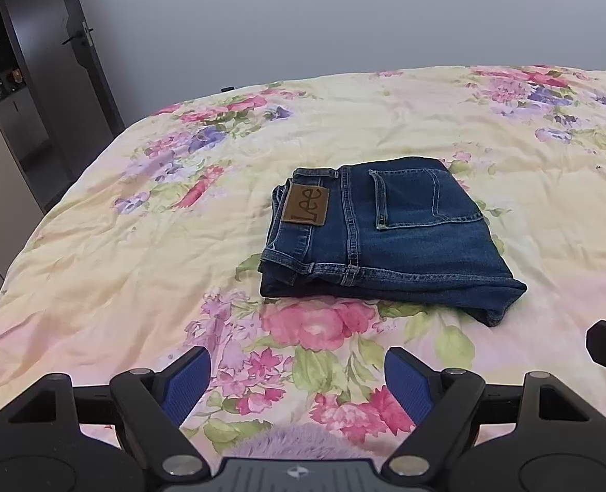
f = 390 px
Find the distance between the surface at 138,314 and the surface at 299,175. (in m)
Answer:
0.279 m
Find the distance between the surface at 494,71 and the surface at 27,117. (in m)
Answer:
4.792 m
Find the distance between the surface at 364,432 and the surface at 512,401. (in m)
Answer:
0.226 m
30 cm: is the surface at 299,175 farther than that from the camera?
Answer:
yes
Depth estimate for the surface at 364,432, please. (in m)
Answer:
0.281 m
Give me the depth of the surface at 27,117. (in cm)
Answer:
357.2 cm
